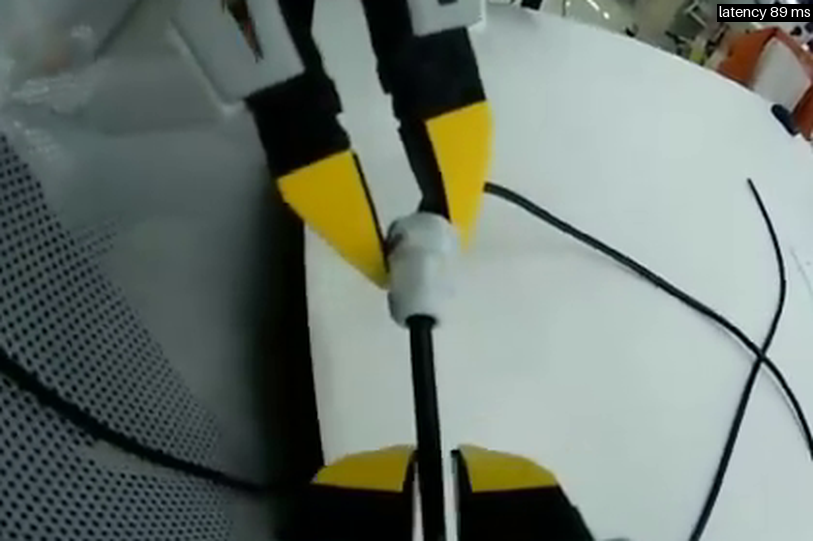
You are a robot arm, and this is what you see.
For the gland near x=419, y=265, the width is 0.7 inches.
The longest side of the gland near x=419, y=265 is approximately 1.2 inches.
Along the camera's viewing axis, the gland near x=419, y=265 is 4.6 inches out.
